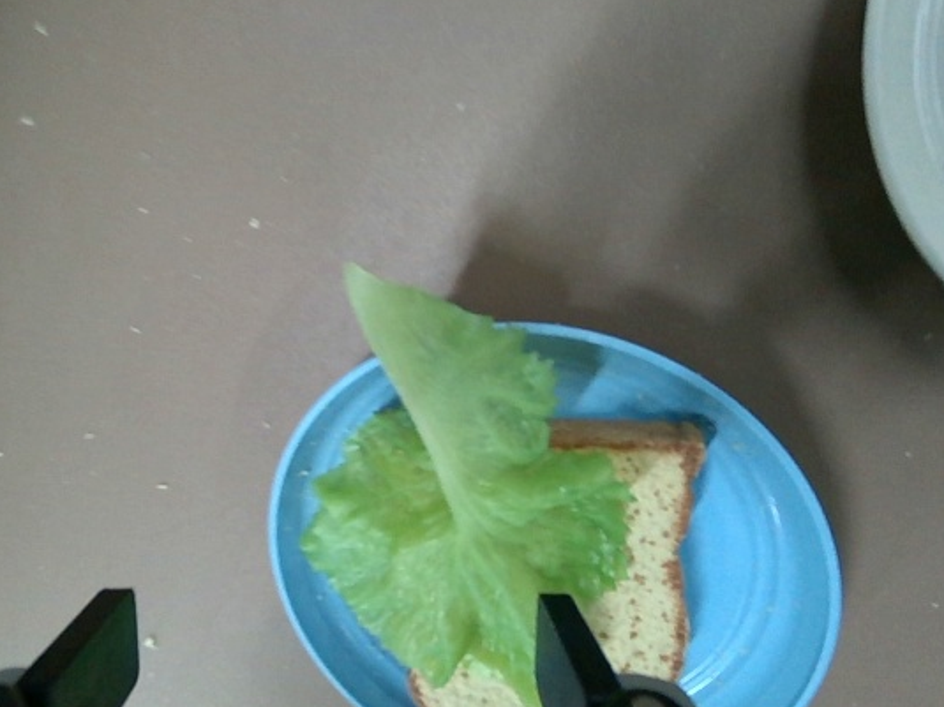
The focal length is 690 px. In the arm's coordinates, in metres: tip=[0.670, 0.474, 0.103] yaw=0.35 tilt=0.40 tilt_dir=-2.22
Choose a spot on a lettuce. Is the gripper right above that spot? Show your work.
Lettuce: pixel (452, 517)
Spot straight below the gripper: (413, 493)
Error right in the picture ≈ 0.013 m
Error up in the picture ≈ -0.004 m
Picture right, in the arm's axes = (cos(yaw), sin(yaw)) = (cos(0.35), sin(0.35)) = (0.939, 0.343)
Picture up, in the arm's axes = (-sin(yaw), cos(yaw)) = (-0.343, 0.939)
Move = error right × picture right + error up × picture up = 0.013 × (0.939, 0.343) + (-0.004) × (-0.343, 0.939) = (0.014, 0.001) m
Goal = tip + move = (0.670, 0.474) + (0.014, 0.001) = (0.684, 0.475) m
Length of the move = √(0.014² + 0.001²) = 0.014 m
Lined up (within 0.02 m)? 0.014 < 0.02, so yes
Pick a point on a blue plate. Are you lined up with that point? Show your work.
Blue plate: pixel (759, 550)
Spot straight below the gripper: (413, 493)
Error right in the picture ≈ 0.108 m
Error up in the picture ≈ -0.023 m
Picture right, in the arm's axes = (cos(yaw), sin(yaw)) = (cos(0.35), sin(0.35)) = (0.939, 0.343)
Picture up, in the arm's axes = (-sin(yaw), cos(yaw)) = (-0.343, 0.939)
Move = error right × picture right + error up × picture up = 0.108 × (0.939, 0.343) + (-0.023) × (-0.343, 0.939) = (0.109, 0.015) m
Goal = tip + move = (0.670, 0.474) + (0.109, 0.015) = (0.779, 0.489) m
Length of the move = √(0.109² + 0.015²) = 0.110 m
Lined up (within 0.02 m)? 0.110 ≥ 0.02, so no
